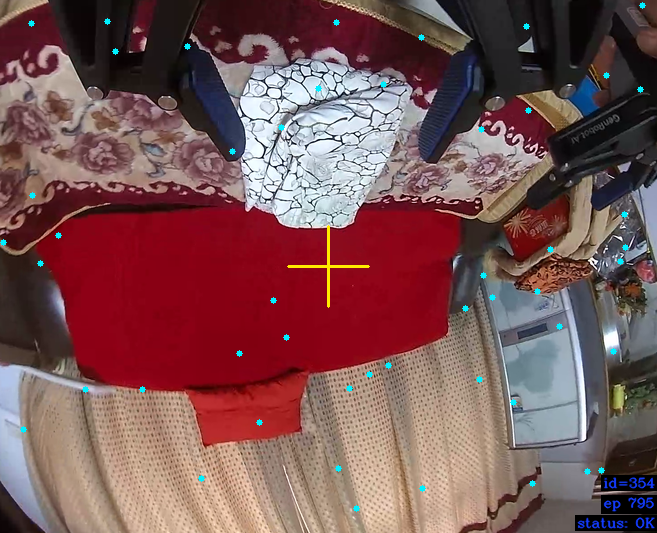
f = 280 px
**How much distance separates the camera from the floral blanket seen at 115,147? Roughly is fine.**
Roughly 34 centimetres.

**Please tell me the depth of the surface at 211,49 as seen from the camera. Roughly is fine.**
Roughly 24 centimetres.

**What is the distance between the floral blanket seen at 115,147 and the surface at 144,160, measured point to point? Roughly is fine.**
Roughly 7 centimetres.

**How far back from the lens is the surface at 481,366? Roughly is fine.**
Roughly 129 centimetres.

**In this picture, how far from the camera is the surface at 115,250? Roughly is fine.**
Roughly 54 centimetres.

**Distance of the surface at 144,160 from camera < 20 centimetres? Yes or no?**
No.

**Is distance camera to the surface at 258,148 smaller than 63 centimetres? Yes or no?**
Yes.

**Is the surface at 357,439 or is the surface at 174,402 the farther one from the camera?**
The surface at 357,439.

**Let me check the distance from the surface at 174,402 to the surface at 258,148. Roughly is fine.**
Roughly 99 centimetres.

